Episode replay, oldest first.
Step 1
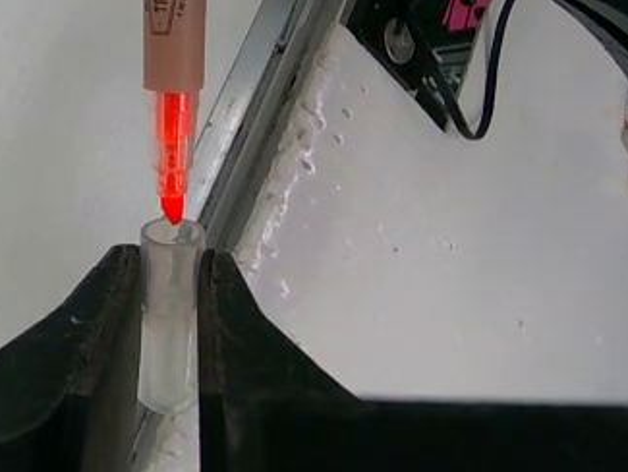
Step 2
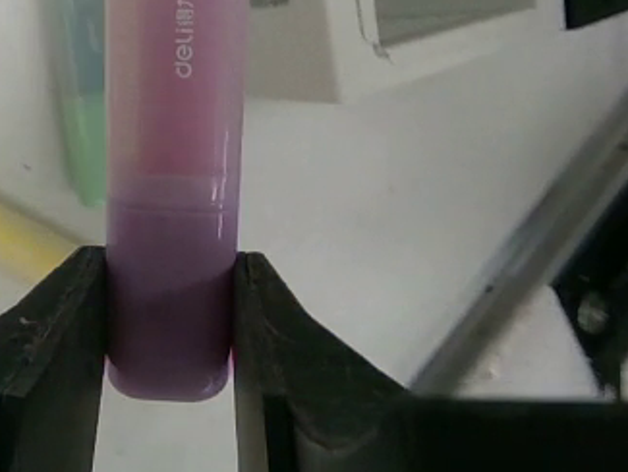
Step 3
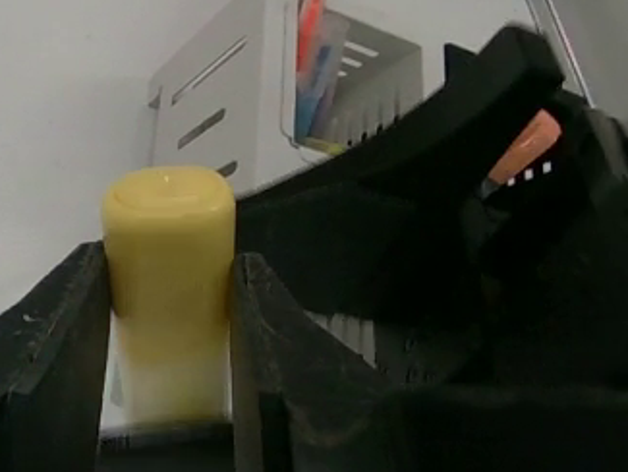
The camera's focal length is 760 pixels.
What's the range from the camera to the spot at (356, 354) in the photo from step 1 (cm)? 47.6 cm
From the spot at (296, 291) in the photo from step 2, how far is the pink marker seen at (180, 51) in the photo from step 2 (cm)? 27.8 cm
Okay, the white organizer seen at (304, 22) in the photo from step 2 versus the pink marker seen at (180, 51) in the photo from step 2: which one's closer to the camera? the pink marker
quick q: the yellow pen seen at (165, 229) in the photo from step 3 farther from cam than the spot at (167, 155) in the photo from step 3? no
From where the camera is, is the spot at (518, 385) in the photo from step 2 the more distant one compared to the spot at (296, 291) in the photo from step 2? yes
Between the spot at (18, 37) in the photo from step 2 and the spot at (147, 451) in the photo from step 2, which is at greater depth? the spot at (147, 451) in the photo from step 2
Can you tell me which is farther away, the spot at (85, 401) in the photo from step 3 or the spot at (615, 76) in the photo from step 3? the spot at (615, 76) in the photo from step 3
